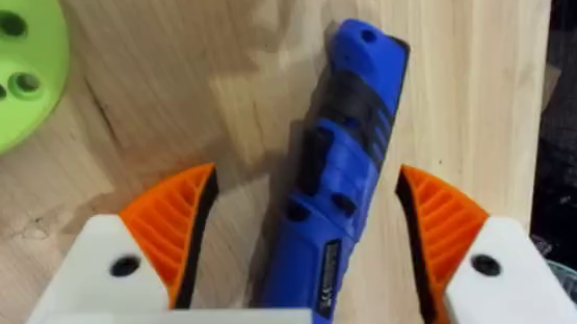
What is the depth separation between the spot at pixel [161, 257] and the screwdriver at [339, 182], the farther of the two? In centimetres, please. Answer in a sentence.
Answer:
Depth-wise, the screwdriver at [339, 182] exceeds the spot at pixel [161, 257] by 6.7 cm.
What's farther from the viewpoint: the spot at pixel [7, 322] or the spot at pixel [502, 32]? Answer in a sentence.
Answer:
From the camera's viewpoint, the farther of the spot at pixel [7, 322] and the spot at pixel [502, 32] is the spot at pixel [502, 32].
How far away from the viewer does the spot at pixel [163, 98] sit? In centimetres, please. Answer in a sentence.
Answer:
The z-distance from the camera to the spot at pixel [163, 98] is 17.5 cm.
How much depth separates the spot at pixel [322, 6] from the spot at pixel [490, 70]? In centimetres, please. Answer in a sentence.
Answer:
Along the viewing axis, the spot at pixel [490, 70] lies beyond the spot at pixel [322, 6] by 8.0 cm.
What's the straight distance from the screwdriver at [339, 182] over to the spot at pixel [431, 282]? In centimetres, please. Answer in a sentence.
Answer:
The distance from the screwdriver at [339, 182] to the spot at pixel [431, 282] is 8.5 cm.
